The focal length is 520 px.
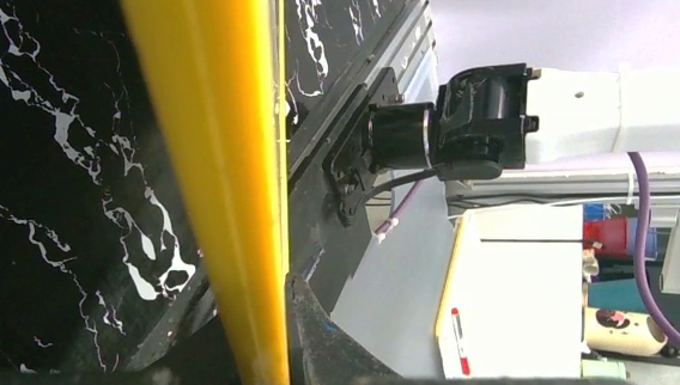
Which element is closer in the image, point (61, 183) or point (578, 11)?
point (61, 183)

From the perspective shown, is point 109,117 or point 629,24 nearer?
point 109,117

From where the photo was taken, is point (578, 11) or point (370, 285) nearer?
point (370, 285)

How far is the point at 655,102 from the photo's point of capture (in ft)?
1.326

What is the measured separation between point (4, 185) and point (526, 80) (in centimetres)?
38.7

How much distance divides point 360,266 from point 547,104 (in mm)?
215

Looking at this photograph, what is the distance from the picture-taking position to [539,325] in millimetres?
2967

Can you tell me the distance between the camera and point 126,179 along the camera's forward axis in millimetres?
236

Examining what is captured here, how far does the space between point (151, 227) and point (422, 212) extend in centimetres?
50.4

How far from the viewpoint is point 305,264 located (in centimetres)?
40.0

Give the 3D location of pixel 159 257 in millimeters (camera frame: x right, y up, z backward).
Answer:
(-92, -33, -255)

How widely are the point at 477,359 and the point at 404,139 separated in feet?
2.066

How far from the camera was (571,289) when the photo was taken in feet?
10.326

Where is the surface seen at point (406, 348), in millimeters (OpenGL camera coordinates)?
(80, -192, -639)

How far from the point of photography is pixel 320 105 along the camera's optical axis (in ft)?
1.421

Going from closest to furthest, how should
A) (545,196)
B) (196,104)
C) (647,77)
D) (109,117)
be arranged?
(196,104) → (109,117) → (647,77) → (545,196)

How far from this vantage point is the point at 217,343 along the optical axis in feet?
0.290

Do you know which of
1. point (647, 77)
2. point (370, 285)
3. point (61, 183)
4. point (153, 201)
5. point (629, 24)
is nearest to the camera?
point (61, 183)

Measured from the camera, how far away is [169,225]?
263mm

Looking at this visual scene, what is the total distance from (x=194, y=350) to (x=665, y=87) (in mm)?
425

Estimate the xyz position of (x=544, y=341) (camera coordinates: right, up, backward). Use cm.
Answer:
(109.5, -80.9, -288.4)

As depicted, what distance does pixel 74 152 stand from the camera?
8.30 inches

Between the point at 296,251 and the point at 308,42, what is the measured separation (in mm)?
165
